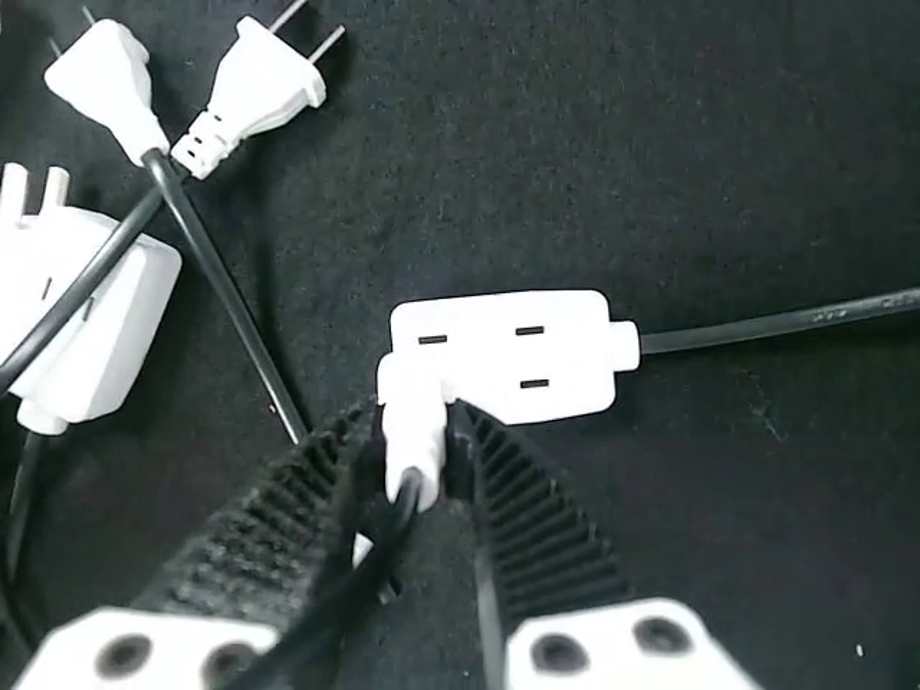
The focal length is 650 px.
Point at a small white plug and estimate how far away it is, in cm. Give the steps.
Pixel: (101, 75)
Endpoints: (73, 44), (166, 136)
Size in the image = √((166 − 73)² + (136 − 44)²) = 131 px
Real size ≈ 3.3 cm
Distance from the camera = focal length × real size / size in the image = 650 × 3.3 / 131 = 16.4 cm
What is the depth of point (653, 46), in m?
0.154
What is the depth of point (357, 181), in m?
0.164
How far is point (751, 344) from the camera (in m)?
0.155
